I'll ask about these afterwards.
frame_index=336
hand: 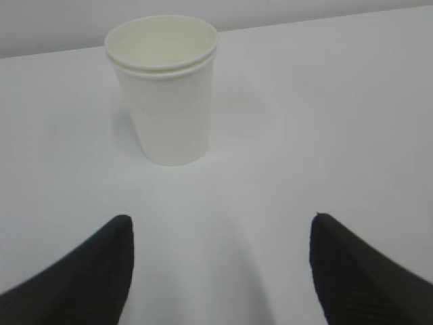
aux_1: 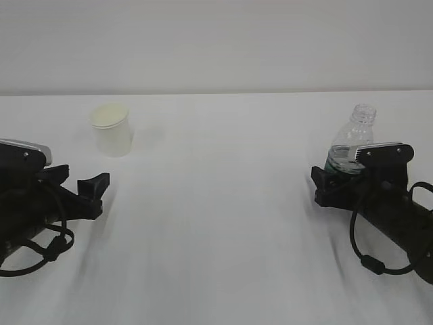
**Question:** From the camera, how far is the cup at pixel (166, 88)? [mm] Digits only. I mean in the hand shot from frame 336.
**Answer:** 193

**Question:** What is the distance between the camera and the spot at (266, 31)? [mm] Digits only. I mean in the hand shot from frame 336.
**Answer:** 421

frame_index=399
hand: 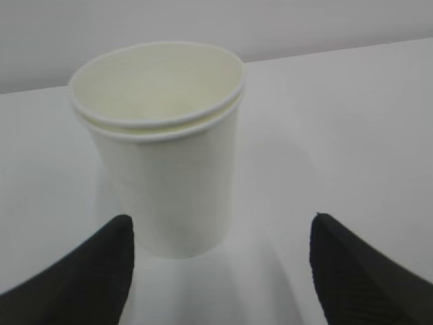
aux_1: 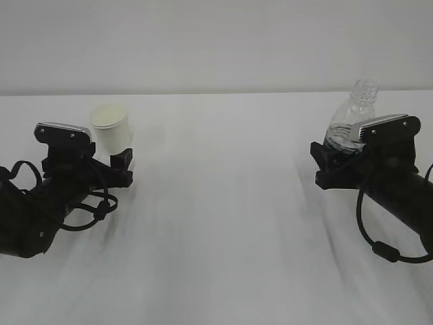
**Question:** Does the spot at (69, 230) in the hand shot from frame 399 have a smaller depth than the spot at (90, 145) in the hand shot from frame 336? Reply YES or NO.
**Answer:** YES

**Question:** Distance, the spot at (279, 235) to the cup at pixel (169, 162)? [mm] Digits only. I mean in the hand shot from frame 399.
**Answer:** 82

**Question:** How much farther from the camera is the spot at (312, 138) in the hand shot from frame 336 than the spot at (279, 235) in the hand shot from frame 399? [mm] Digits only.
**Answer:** 92

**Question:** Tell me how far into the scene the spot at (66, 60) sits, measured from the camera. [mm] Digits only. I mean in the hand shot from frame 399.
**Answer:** 336

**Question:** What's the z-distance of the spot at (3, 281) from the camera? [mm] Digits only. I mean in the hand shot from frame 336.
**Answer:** 180

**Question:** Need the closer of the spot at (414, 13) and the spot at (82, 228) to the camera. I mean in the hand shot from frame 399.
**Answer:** spot at (82, 228)

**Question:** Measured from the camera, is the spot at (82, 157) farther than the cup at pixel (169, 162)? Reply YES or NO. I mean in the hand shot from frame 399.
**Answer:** YES

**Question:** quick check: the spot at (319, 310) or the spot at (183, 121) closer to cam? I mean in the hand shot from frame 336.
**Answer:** spot at (319, 310)

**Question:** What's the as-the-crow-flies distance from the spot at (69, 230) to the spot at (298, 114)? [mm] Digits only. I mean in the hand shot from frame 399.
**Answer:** 183

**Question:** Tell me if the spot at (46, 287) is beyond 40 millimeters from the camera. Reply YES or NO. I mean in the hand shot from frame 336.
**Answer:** YES

